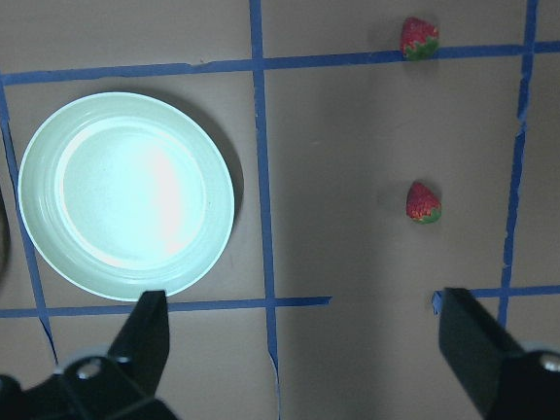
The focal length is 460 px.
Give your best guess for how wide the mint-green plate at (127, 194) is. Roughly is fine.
About 20 centimeters
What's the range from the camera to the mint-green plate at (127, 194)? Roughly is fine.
About 43 centimeters
